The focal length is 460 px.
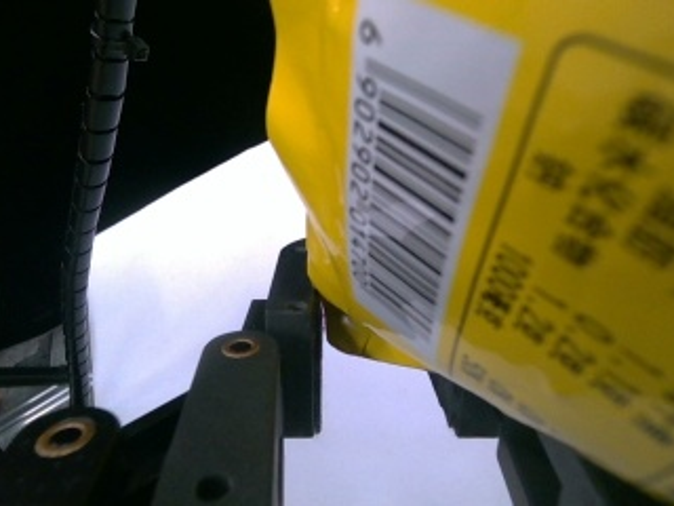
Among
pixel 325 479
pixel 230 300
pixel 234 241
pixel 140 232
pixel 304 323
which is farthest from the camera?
pixel 140 232

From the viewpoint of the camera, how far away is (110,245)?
0.414 m

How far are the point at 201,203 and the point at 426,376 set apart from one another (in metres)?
0.265

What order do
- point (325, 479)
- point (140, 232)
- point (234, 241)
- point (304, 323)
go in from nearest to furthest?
point (304, 323) → point (325, 479) → point (234, 241) → point (140, 232)

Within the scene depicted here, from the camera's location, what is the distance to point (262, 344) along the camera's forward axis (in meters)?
0.077

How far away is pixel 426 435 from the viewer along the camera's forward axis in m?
0.211

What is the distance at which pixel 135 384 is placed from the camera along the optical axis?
29.0cm

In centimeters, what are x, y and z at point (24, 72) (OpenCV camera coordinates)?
(-47.9, -27.6, 69.2)

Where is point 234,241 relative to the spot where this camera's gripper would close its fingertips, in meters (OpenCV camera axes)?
(-0.087, -0.015, 0.242)

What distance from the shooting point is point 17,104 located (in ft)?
2.373

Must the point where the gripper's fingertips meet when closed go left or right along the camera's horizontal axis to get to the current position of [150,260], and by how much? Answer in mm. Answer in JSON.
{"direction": "left", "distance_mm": 162}

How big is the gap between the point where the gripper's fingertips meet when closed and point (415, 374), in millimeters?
138

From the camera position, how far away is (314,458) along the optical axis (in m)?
0.221

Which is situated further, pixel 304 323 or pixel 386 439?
pixel 386 439

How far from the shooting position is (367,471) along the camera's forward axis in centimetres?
20.9

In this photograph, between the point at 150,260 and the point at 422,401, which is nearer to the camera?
the point at 422,401

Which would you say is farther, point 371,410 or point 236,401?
point 371,410

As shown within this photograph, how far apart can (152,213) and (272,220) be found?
0.140 m

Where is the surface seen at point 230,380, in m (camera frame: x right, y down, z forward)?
(-0.016, 0.019, 0.069)

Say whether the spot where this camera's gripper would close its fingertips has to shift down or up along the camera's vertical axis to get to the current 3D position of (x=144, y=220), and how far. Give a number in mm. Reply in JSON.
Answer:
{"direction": "up", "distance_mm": 37}

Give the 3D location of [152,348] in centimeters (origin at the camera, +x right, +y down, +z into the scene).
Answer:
(-12.4, 6.4, 30.6)

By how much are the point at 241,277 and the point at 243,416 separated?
269 mm

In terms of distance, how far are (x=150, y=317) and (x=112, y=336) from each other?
3.1 cm

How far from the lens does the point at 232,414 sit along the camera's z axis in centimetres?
6.2

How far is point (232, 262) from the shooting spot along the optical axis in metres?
0.339
